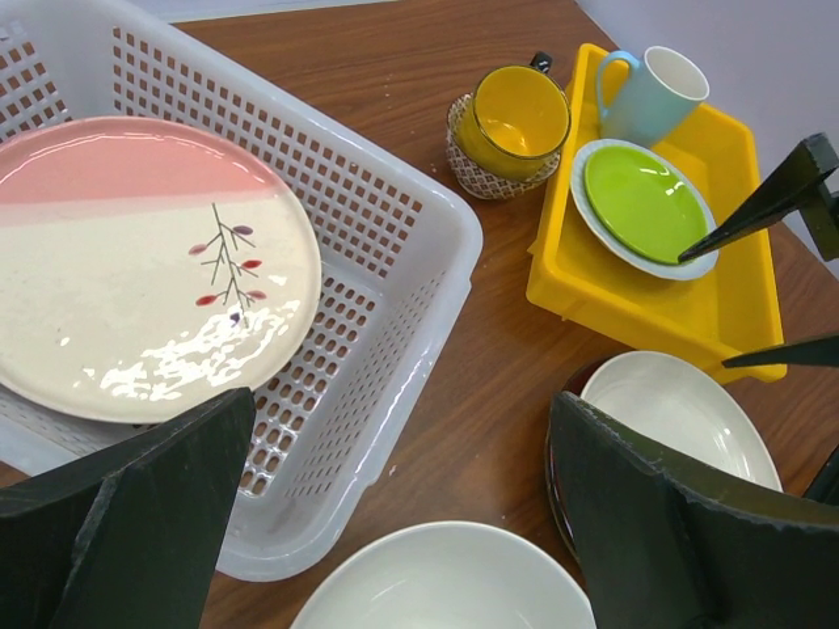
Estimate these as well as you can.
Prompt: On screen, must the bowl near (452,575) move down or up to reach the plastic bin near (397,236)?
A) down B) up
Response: B)

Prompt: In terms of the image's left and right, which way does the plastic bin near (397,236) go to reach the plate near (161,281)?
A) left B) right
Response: A)

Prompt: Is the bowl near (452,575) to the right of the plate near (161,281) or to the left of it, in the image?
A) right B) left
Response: A)

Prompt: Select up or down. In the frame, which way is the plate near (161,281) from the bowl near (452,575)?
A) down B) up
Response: B)

